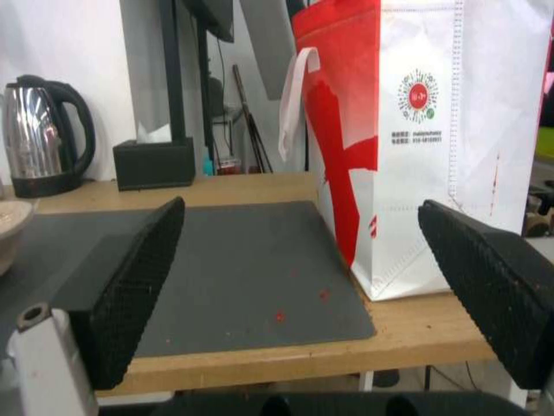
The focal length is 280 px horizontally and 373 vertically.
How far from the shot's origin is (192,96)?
129.9 cm

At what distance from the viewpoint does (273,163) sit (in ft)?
10.128

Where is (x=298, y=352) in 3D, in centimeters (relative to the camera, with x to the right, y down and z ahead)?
(2.1, 11.3, 29.9)

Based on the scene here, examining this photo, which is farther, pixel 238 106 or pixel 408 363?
pixel 238 106

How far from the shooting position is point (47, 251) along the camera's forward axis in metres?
0.482

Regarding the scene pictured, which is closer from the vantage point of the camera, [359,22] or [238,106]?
[359,22]

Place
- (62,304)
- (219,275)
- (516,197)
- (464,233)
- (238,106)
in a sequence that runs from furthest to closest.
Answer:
1. (238,106)
2. (219,275)
3. (516,197)
4. (464,233)
5. (62,304)

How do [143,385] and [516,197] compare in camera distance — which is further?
[516,197]

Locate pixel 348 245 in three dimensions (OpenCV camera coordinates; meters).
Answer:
(0.098, 0.036, 0.392)

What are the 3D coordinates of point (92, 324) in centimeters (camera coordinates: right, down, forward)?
(-4.6, 2.1, 6.8)

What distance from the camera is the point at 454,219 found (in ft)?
0.335

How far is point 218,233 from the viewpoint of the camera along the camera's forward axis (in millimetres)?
549

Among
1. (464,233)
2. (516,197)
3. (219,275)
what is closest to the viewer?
(464,233)

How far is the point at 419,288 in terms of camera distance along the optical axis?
0.356 meters

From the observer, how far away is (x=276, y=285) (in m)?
0.400

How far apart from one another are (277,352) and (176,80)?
0.834 meters

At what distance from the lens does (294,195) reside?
74.2 cm

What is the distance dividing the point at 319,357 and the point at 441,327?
148mm

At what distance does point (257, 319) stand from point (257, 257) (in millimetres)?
132

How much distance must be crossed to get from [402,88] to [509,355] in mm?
277

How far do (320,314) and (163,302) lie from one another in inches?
8.09

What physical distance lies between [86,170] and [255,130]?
2220 millimetres

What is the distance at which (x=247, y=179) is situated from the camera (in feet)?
2.897
